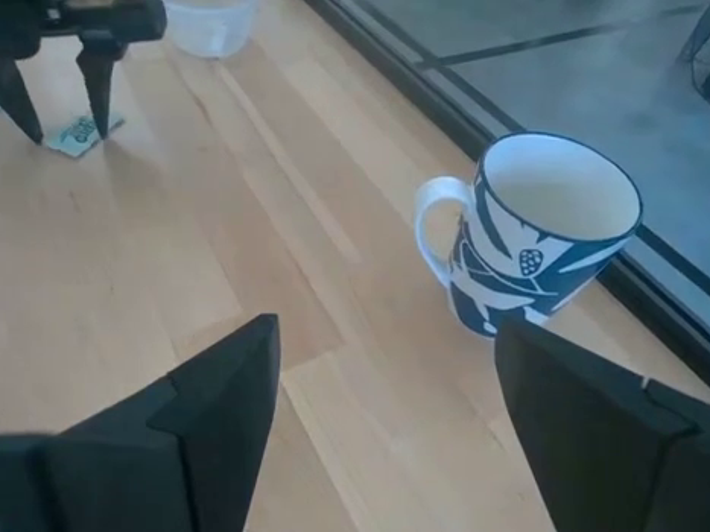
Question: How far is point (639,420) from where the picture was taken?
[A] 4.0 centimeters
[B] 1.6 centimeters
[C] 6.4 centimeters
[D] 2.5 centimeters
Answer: [C] 6.4 centimeters

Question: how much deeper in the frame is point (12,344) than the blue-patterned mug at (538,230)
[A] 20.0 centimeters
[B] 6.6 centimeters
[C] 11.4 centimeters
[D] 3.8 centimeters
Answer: [D] 3.8 centimeters

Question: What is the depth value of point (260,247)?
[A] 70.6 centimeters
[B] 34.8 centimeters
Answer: [B] 34.8 centimeters

